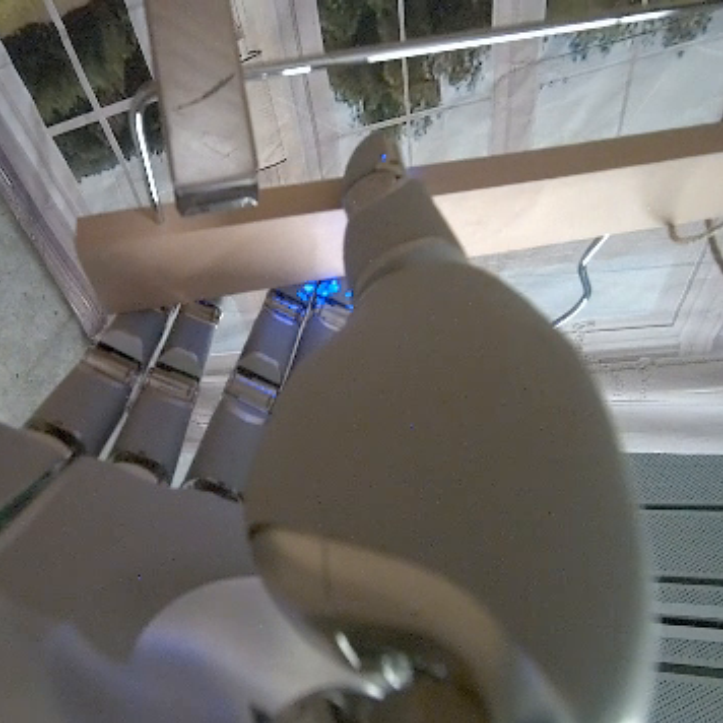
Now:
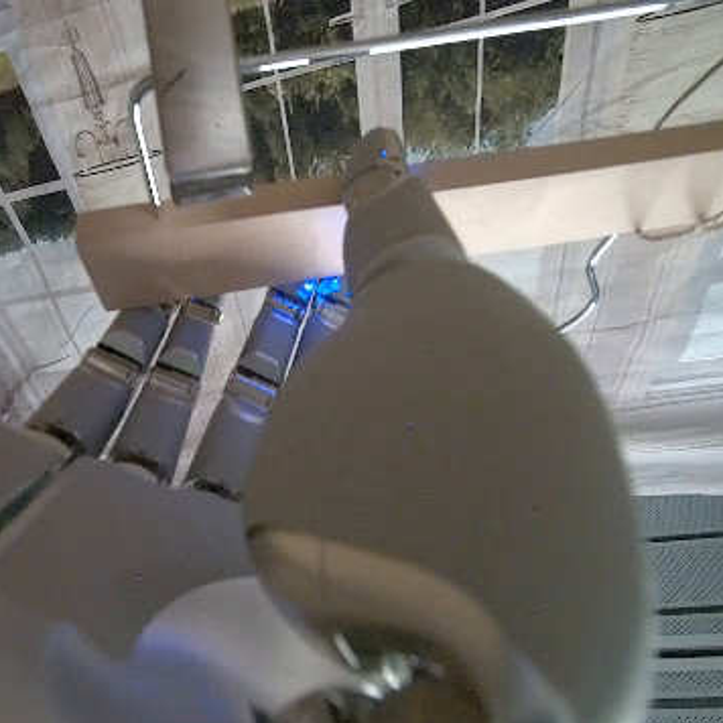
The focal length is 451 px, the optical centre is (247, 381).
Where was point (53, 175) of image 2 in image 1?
[148, 84]
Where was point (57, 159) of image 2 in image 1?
[153, 66]
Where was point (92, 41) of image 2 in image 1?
out of view
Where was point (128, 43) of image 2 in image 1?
out of view
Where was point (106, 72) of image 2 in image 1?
out of view
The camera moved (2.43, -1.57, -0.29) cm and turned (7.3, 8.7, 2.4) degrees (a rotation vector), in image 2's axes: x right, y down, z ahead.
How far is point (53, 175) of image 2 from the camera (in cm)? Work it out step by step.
Match in image 1: (148, 84)
Lens distortion: small, but non-square pixels can throw off triangulation
Estimated depth: about 52.8 cm
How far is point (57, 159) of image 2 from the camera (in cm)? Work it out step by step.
Match in image 1: (153, 66)
Lens distortion: small, but non-square pixels can throw off triangulation
Estimated depth: about 51.8 cm
